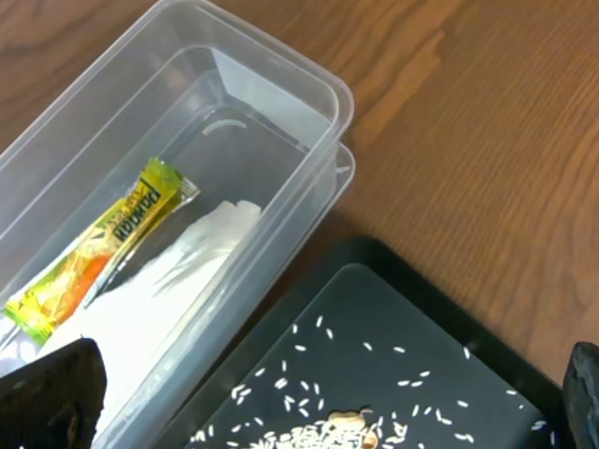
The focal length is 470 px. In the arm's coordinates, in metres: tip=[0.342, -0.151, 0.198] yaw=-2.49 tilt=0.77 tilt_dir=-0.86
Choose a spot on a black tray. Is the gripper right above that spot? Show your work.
Black tray: pixel (382, 308)
Going straight down, the gripper lands at: (349, 380)
Error right in the image ≈ 0.022 m
Error up in the image ≈ 0.044 m
Image right, in the arm's axes = (cos(yaw), sin(yaw)) = (cos(-2.49), sin(-2.49)) = (-0.795, -0.606)
Image up, in the arm's axes = (-sin(yaw), cos(yaw)) = (0.606, -0.795)
Move = error right × image right + error up × image up = 0.022 × (-0.795, -0.606) + 0.044 × (0.606, -0.795) = (0.009, -0.048) m
New position = tip + move = (0.342, -0.151) + (0.009, -0.048) = (0.351, -0.199) m
Length of the move = √(0.009² + (-0.048)²) = 0.049 m
Lined up (within 0.02 m)? 0.049 ≥ 0.02, so no
